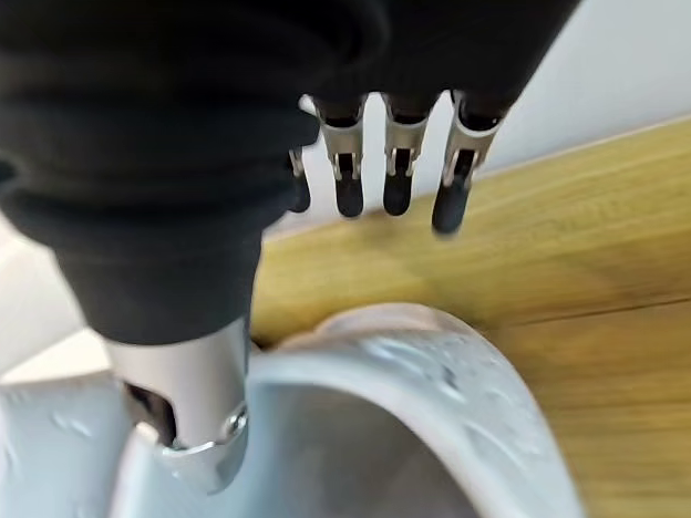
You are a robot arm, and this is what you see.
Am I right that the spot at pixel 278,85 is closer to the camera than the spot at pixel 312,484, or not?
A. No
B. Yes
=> B
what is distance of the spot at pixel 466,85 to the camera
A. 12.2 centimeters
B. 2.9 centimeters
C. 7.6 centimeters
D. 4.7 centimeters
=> C
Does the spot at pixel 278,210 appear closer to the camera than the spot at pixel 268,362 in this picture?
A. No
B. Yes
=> B
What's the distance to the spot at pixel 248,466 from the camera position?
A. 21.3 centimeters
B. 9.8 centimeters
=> B
